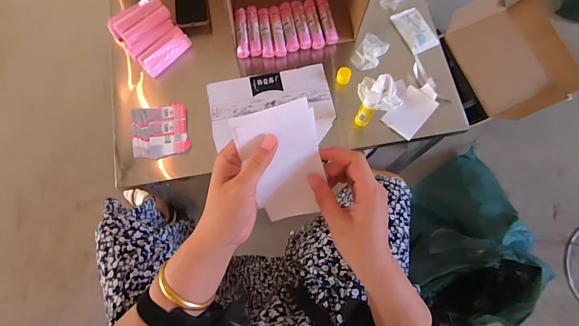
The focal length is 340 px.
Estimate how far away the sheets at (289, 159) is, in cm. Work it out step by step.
Edge pixels: (268, 108), (300, 215)
Real size ≈ 12.0 cm
Size in pixels = sqrt((300 - 268)^2 + (215 - 108)^2) = 112 px
Depth = focal length * real size / size in pixels = 340 * 12.0 / 112 = 36.4 cm
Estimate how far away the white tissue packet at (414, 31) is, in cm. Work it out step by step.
Edge pixels: (403, 11), (428, 49)
Real size ≈ 11.4 cm
Size in pixels = sqrt((428 - 403)^2 + (49 - 11)^2) = 45 px
Depth = focal length * real size / size in pixels = 340 * 11.4 / 45 = 86.1 cm
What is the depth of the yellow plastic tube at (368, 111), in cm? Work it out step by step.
Edge pixels: (375, 91), (358, 126)
Real size ≈ 8.2 cm
Size in pixels = sqrt((375 - 358)^2 + (126 - 91)^2) = 39 px
Depth = focal length * real size / size in pixels = 340 * 8.2 / 39 = 71.5 cm
